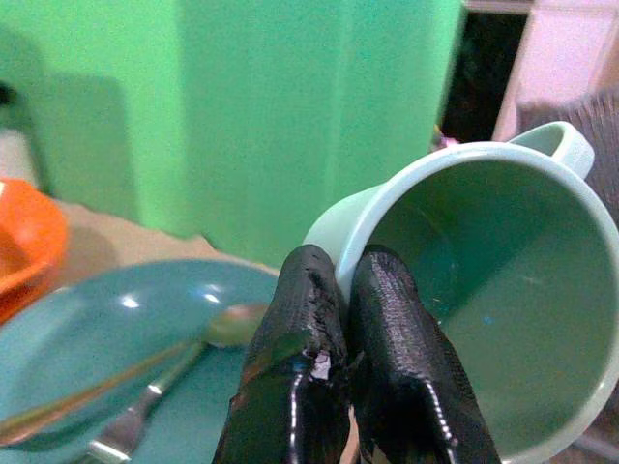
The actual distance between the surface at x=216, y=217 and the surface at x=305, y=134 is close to 14.0 cm.
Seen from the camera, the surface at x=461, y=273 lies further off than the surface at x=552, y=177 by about 6.6 cm.
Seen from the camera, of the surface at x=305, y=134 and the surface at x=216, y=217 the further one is the surface at x=216, y=217.
